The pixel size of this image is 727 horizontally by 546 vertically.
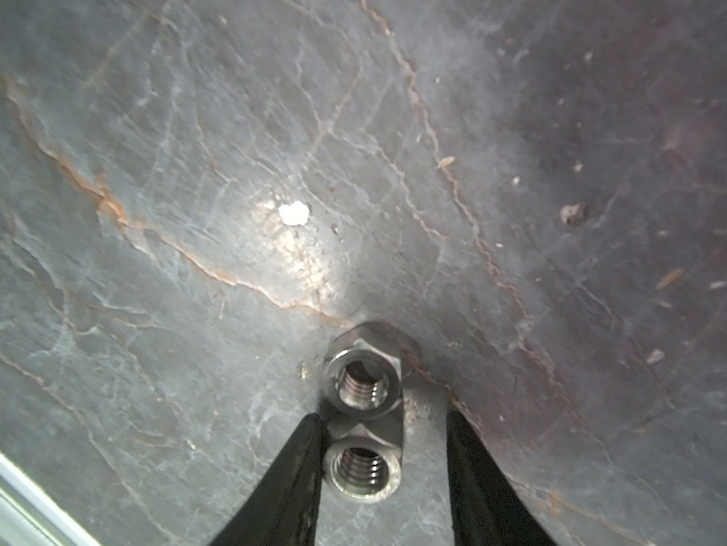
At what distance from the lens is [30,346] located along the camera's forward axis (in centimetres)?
11.3

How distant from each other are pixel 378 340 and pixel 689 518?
0.116m

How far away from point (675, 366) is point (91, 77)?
17.4cm

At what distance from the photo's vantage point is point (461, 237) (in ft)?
0.262

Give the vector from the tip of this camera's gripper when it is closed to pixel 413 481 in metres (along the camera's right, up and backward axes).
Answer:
(0.012, -0.019, -0.009)

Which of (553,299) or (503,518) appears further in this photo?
(553,299)

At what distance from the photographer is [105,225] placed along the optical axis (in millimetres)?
95

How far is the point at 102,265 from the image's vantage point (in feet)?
0.326

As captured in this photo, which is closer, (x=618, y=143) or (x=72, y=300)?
(x=618, y=143)

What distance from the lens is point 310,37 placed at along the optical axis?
72 millimetres

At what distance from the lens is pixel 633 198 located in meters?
0.070

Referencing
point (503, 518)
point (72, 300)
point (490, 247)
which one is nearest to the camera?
point (503, 518)

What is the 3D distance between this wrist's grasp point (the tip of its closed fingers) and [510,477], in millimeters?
46

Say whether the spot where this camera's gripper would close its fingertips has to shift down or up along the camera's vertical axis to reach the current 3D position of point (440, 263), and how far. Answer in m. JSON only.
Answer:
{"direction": "up", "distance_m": 0.049}

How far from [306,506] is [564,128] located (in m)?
0.099

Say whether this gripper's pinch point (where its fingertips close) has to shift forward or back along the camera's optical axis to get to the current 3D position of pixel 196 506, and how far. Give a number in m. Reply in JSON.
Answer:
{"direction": "forward", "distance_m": 0.028}

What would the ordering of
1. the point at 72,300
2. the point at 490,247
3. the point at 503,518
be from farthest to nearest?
1. the point at 72,300
2. the point at 490,247
3. the point at 503,518

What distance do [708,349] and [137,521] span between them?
0.204 metres

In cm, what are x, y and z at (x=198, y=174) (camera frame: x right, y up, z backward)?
(-4.5, 2.5, -8.6)

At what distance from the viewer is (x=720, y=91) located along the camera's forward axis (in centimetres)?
6.1

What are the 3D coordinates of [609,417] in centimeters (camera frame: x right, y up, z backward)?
(7.4, -4.1, -8.8)

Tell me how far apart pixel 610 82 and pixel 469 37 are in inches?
1.33

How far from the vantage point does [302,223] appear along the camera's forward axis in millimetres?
85

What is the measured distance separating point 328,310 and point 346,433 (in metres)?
0.032

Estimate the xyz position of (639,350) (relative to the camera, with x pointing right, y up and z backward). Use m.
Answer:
(0.078, -0.020, -0.081)

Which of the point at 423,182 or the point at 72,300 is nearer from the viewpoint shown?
the point at 423,182

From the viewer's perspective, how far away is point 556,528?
10.2 cm
